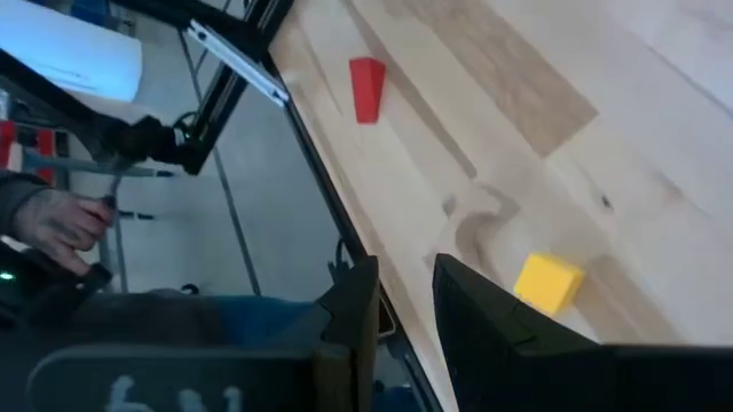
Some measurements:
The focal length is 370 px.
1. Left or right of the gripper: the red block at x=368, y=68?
left
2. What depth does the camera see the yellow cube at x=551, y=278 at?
around 0.232 m
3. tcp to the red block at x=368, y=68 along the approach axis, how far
around 0.301 m
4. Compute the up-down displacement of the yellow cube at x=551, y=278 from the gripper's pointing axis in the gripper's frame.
down: 0.067 m
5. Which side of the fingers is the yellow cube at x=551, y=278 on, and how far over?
right: 0.103 m
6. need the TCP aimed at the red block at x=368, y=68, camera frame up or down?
up
